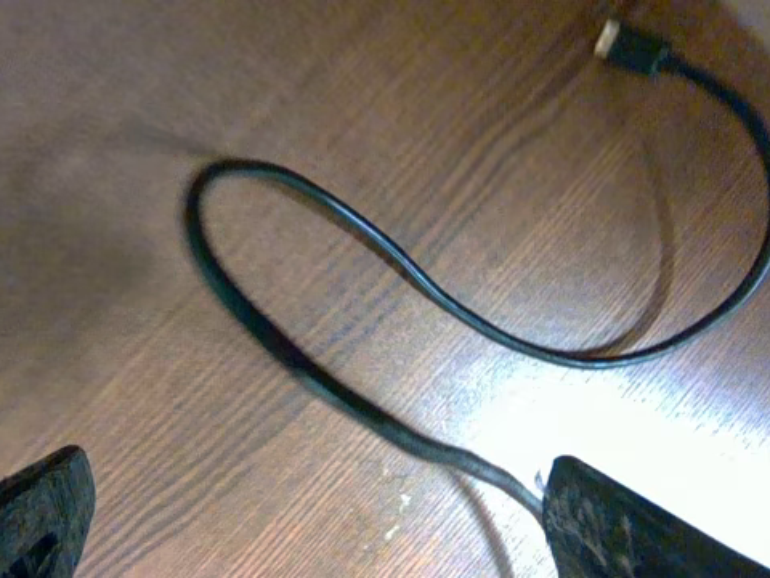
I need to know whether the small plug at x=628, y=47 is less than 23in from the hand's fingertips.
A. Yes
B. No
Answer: A.
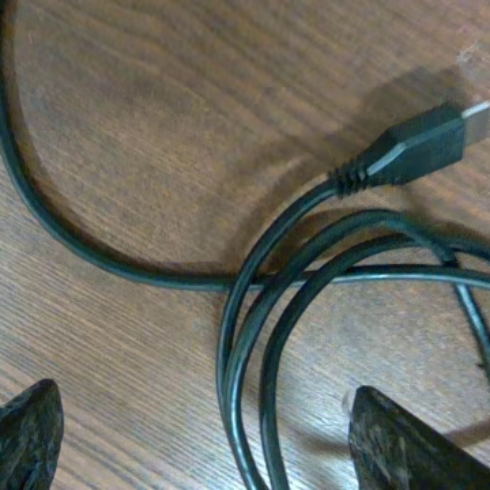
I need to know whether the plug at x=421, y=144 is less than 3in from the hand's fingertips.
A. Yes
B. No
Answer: B.
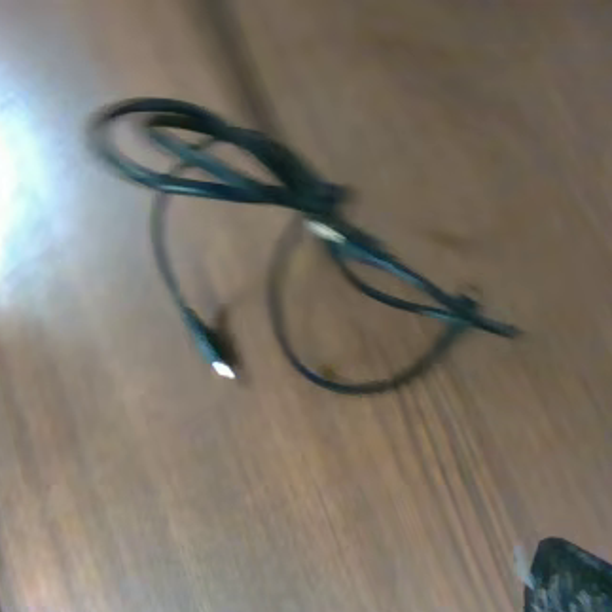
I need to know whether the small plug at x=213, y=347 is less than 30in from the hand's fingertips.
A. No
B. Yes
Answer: B.
